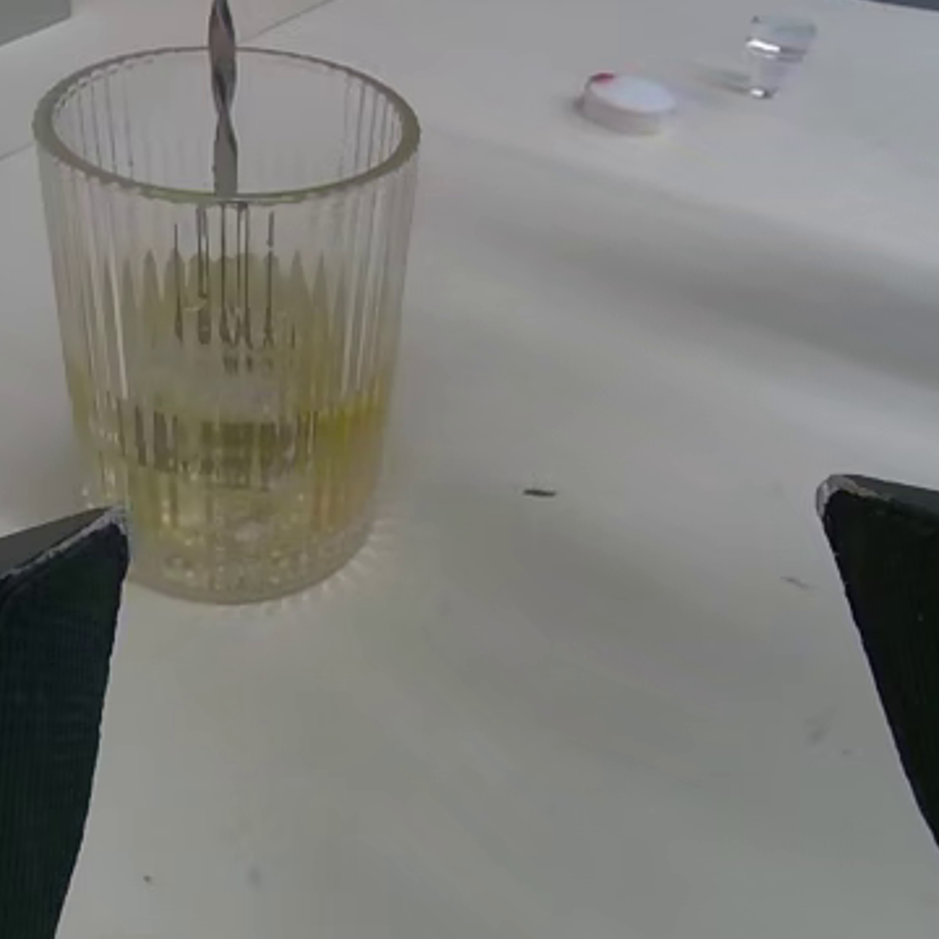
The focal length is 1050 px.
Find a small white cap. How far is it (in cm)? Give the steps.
Pixel: (624, 103)
Edge pixels: (584, 89), (665, 117)
Span in the image = √((665 - 584)² + (117 - 89)²) = 86 px
Actual span ≈ 3.6 cm
Distance from the camera = focal length × actual span / span in the image = 1050 × 3.6 / 86 = 44.0 cm
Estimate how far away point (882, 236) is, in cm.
38.0
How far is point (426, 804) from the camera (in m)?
0.19
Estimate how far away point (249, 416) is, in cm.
19.1
